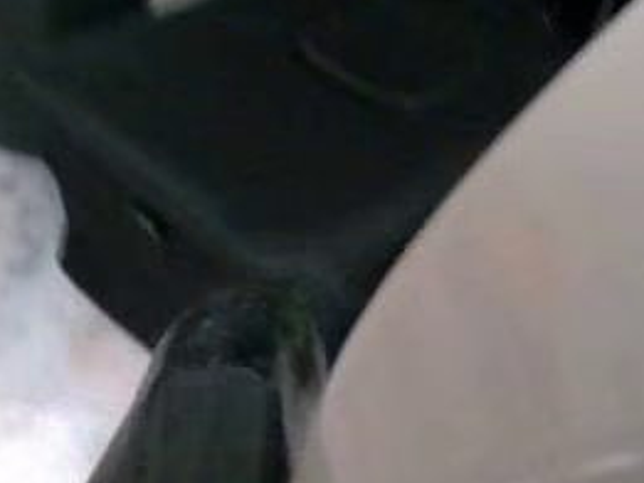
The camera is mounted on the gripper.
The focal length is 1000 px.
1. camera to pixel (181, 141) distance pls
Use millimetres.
around 857 millimetres
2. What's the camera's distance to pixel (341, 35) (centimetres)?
around 99.2 centimetres
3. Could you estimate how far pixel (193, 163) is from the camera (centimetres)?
around 83.9 centimetres
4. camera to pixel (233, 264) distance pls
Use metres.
around 0.786 metres
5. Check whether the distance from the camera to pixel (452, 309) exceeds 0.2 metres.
no
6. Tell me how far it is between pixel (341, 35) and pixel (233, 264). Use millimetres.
around 311 millimetres
